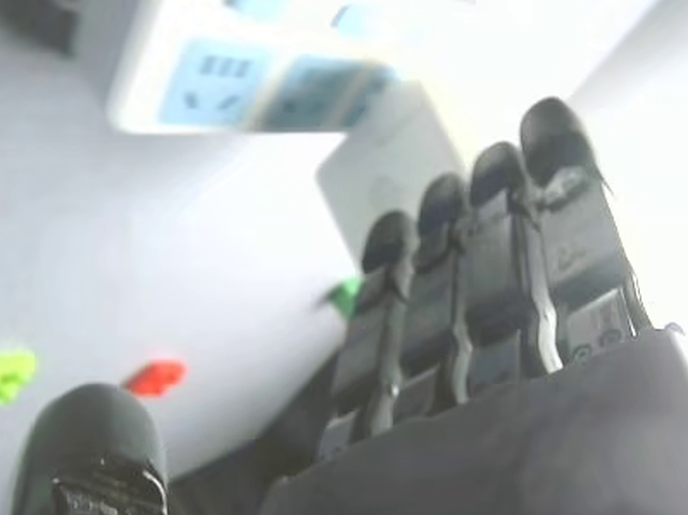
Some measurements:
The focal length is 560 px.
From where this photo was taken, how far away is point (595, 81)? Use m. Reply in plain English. Approximately 0.460 m.
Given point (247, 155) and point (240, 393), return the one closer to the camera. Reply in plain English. Point (247, 155) is closer to the camera.
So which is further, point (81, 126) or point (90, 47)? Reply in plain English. My answer is point (81, 126).
